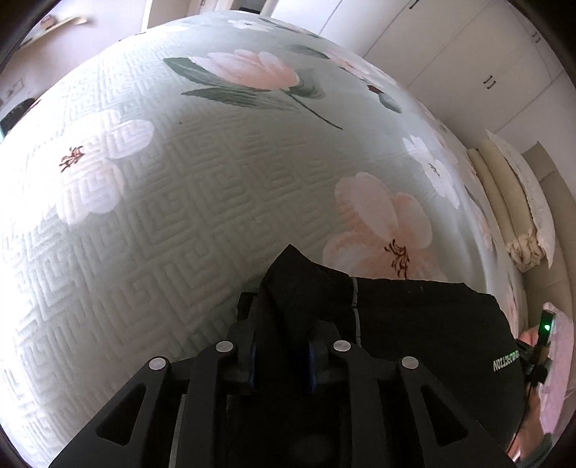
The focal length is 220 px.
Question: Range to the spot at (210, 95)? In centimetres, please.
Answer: 20.1

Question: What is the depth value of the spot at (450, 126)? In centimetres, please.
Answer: 128.8

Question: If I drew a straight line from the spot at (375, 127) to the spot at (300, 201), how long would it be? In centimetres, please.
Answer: 26.3

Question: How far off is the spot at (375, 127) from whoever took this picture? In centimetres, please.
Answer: 32.7

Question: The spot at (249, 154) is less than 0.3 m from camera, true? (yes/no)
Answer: Yes.

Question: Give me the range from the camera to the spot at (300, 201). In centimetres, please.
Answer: 18.9

